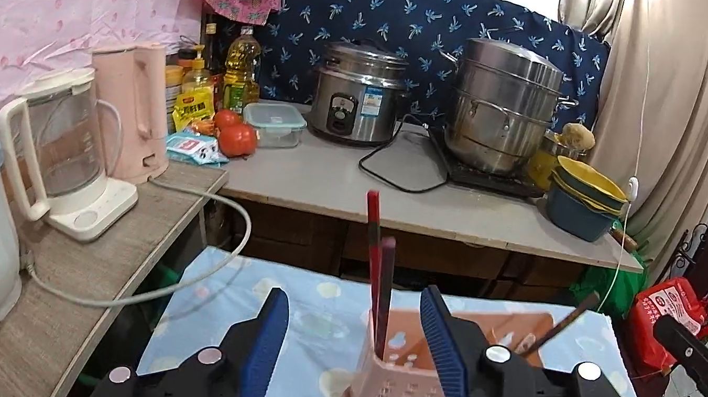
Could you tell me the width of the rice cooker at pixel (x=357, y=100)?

23.3 centimetres

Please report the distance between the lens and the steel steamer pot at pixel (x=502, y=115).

66.8 centimetres

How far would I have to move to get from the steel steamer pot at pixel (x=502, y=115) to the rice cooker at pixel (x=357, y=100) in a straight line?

35.3 centimetres

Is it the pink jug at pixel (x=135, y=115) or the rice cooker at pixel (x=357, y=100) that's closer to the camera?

the pink jug

